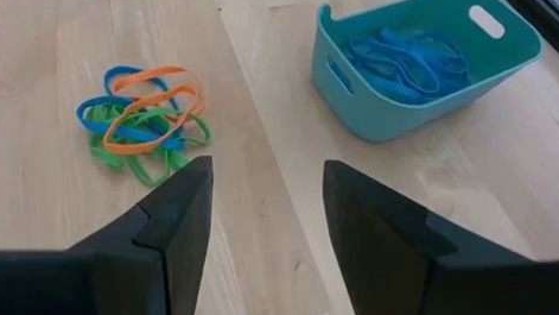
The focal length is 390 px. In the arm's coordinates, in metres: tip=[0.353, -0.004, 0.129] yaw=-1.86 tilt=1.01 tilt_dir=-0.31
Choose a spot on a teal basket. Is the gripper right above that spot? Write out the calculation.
Teal basket: pixel (453, 8)
Going straight down, the gripper lands at: (247, 285)
Error right in the picture ~ 0.177 m
Error up in the picture ~ 0.211 m
Picture right, in the arm's axes = (cos(yaw), sin(yaw)) = (cos(-1.86), sin(-1.86)) = (-0.285, -0.958)
Picture up, in the arm's axes = (-sin(yaw), cos(yaw)) = (0.958, -0.285)
Move = error right * picture right + error up * picture up = 0.177 * (-0.285, -0.958) + 0.211 * (0.958, -0.285) = (0.152, -0.230) m
New position = tip + move = (0.353, -0.004) + (0.152, -0.230) = (0.505, -0.234) m
Length of the move = sqrt(0.152**2 + (-0.230)**2) = 0.276 m
Lined up (within 0.02 m)? 0.276 >= 0.02, so no
